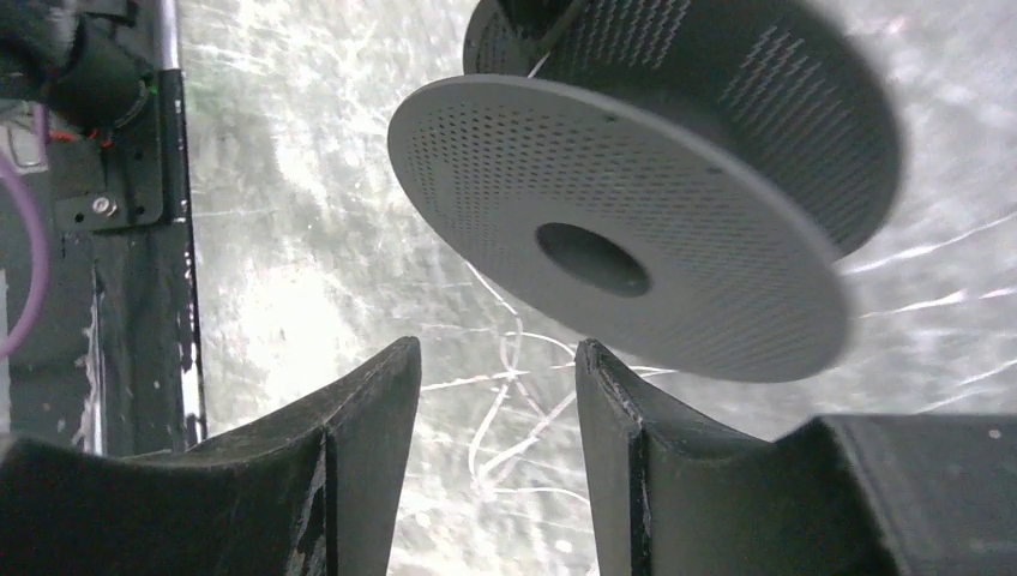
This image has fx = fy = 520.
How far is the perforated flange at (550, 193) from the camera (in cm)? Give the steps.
Physical size ≈ 17.0 cm
Edge pixels: (391, 123), (847, 324)
Size in the image = √((847 - 391)² + (324 - 123)²) = 498 px
Depth = focal length · physical size / size in the image = 520 · 17.0 / 498 = 17.8 cm
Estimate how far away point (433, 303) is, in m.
0.364
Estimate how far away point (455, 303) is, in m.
0.365
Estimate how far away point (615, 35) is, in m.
0.193
